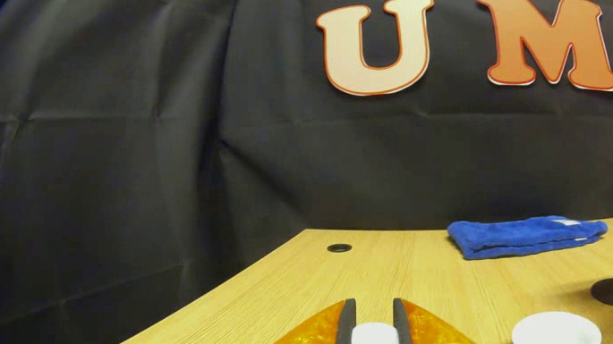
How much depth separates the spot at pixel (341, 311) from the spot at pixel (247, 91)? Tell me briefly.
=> Approximately 697 mm.
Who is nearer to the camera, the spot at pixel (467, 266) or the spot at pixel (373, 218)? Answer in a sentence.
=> The closer one is the spot at pixel (467, 266).
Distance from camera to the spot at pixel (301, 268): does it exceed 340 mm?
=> yes
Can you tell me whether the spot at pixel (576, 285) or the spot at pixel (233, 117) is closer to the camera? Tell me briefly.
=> The spot at pixel (576, 285), it seems.
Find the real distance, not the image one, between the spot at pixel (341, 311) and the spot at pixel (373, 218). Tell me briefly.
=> ~640 mm
